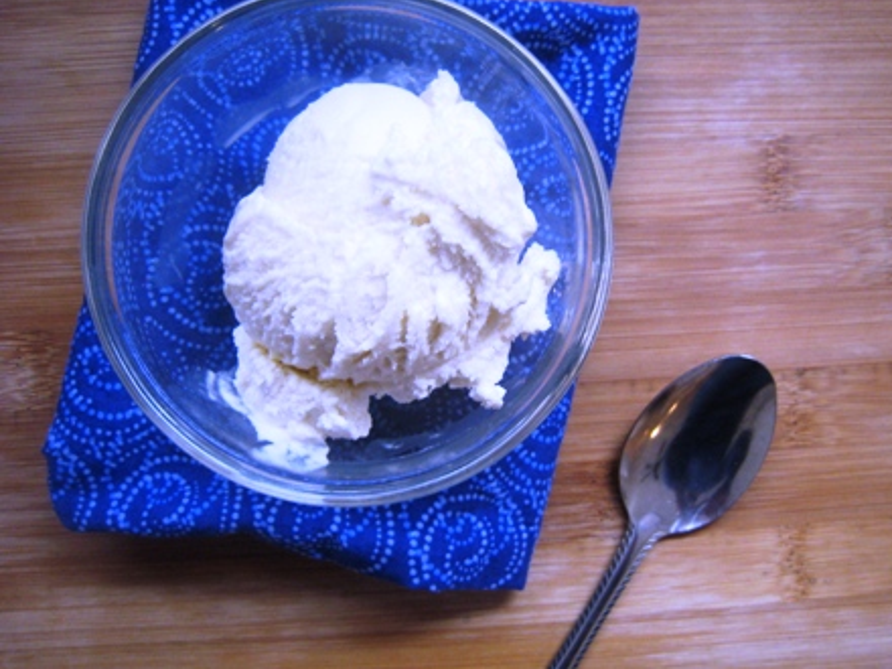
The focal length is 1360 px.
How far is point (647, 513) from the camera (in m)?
0.331
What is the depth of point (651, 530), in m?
0.331
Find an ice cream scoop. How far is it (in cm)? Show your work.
Position in the image: (378, 264)
Opposite edges: (276, 451), (467, 102)
Size in pixels = sqrt((467 - 276)^2 + (451 - 102)^2) = 398 px
True size ≈ 8.4 cm
Depth = focal length * true size / size in pixels = 1360 * 8.4 / 398 = 28.7 cm
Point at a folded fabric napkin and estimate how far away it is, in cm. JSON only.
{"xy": [201, 499], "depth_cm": 31.4}
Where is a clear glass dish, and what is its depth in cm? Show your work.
Position in the image: (226, 157)
Opposite edges: (84, 221), (611, 234)
Size in pixels = sqrt((611 - 84)^2 + (234 - 221)^2) = 527 px
True size ≈ 12.3 cm
Depth = focal length * true size / size in pixels = 1360 * 12.3 / 527 = 31.7 cm
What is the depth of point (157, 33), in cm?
31.8
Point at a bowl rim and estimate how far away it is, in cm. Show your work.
Position in the image: (110, 301)
Opposite edges: (86, 276), (613, 244)
Size in pixels = sqrt((613 - 86)^2 + (276 - 244)^2) = 528 px
True size ≈ 11.9 cm
Depth = focal length * true size / size in pixels = 1360 * 11.9 / 528 = 30.7 cm
